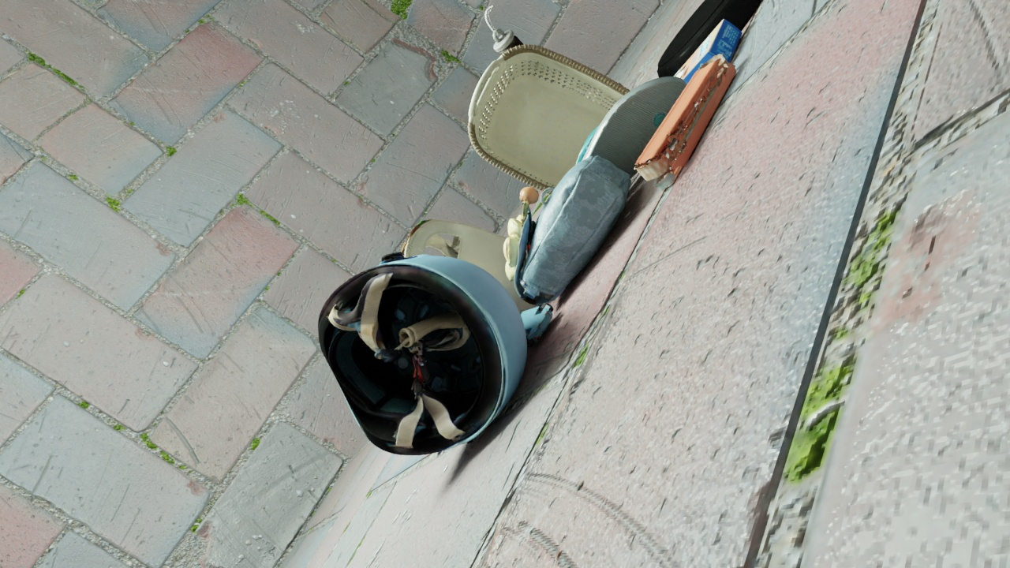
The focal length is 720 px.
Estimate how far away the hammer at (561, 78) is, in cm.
118.5
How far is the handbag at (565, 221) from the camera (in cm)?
88.6
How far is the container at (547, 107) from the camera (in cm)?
106.7
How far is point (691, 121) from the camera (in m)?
0.752
